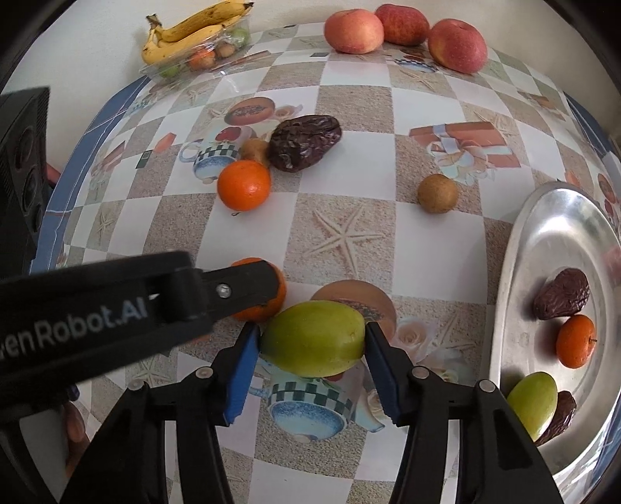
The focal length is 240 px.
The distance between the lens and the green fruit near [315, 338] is 0.101 meters.
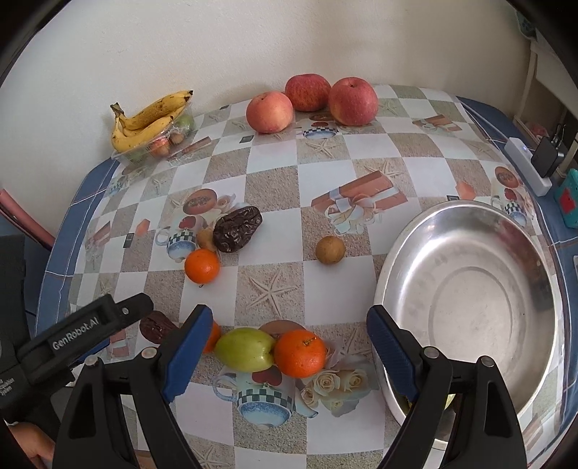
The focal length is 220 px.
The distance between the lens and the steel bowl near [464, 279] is 0.163 meters.
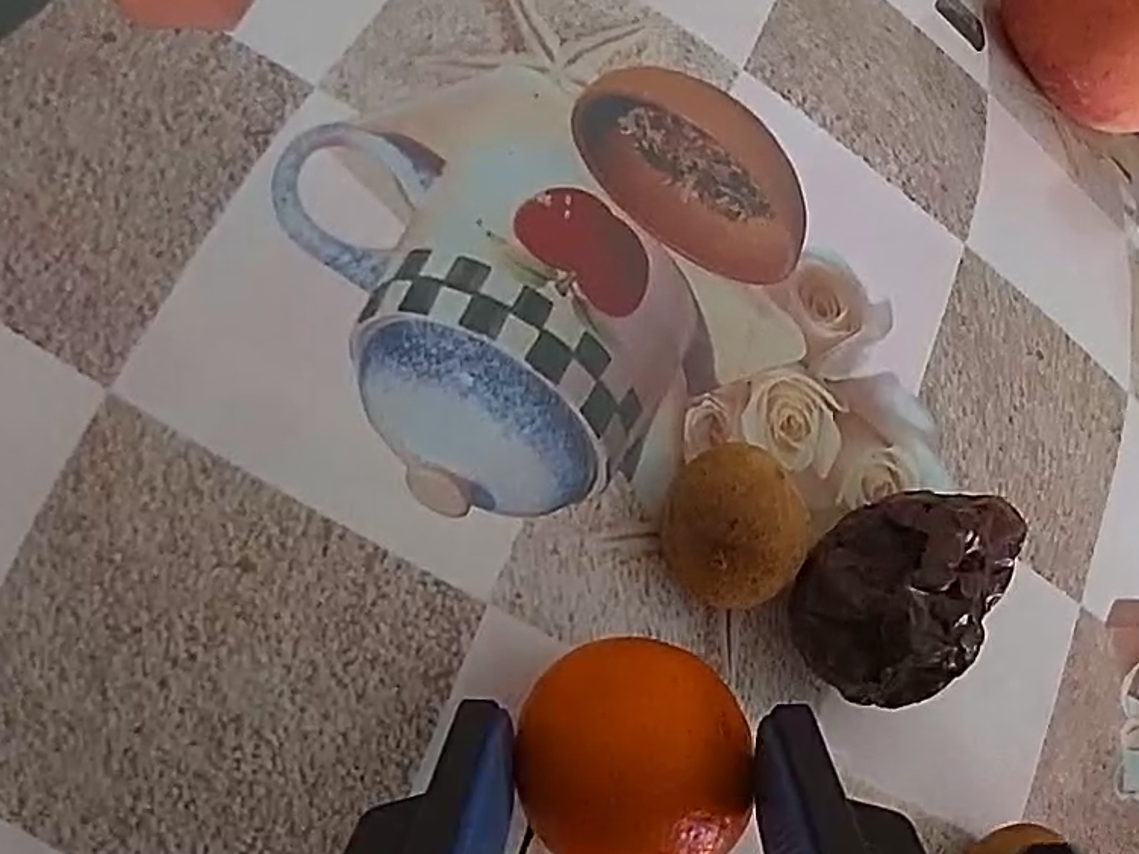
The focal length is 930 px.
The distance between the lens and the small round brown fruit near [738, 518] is 0.140 meters.
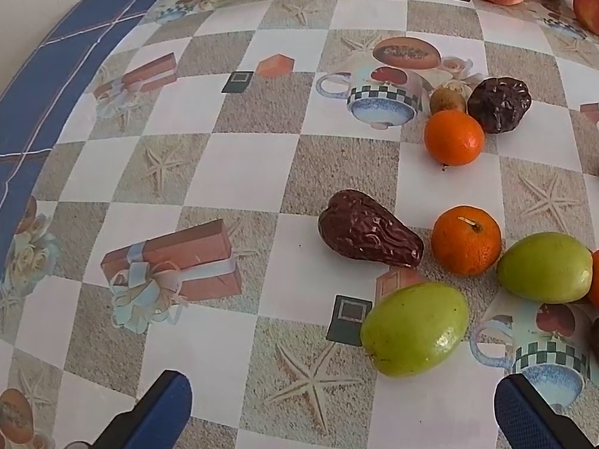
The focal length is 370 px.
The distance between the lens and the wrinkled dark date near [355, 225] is 0.170 meters.
